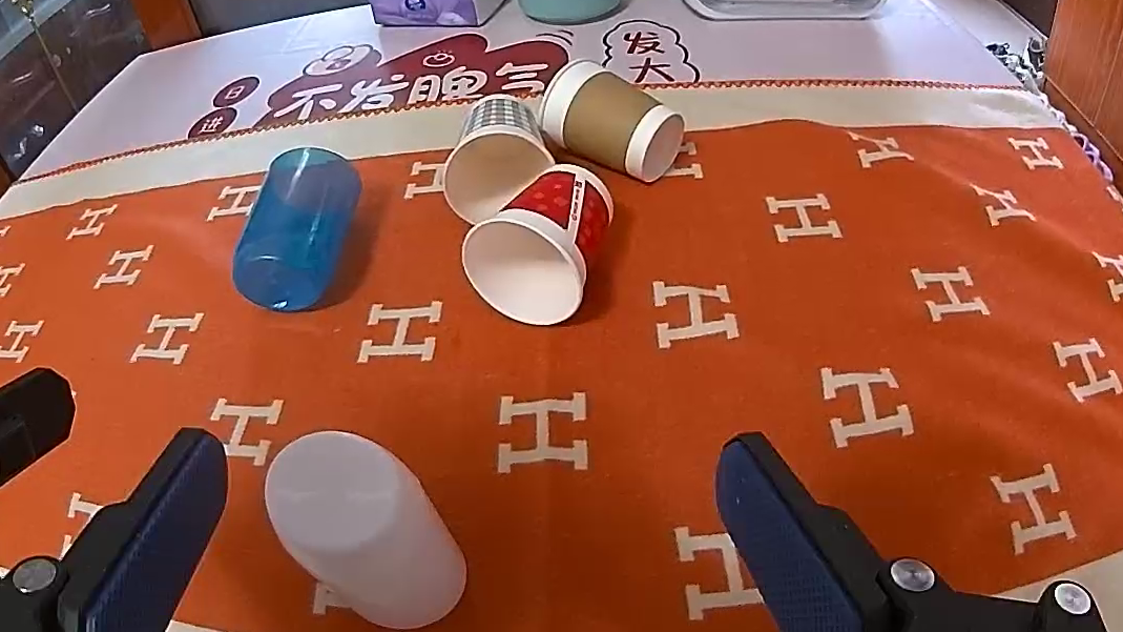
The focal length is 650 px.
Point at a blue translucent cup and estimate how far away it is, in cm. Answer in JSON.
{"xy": [297, 228], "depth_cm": 40.3}
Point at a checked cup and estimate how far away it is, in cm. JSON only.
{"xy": [492, 158], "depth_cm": 41.7}
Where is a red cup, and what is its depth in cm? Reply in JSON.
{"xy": [539, 242], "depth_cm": 35.1}
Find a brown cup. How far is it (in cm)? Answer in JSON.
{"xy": [612, 121], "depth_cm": 43.0}
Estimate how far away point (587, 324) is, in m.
0.374
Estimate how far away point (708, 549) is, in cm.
26.7
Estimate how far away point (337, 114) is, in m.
0.611
